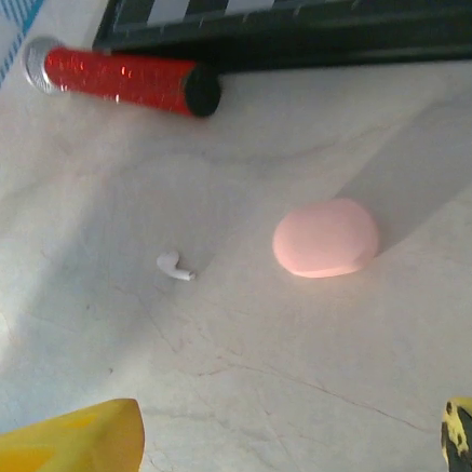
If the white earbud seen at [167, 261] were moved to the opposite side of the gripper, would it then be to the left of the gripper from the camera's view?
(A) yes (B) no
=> (B)
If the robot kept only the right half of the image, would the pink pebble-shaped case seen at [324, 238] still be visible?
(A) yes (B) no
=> (A)
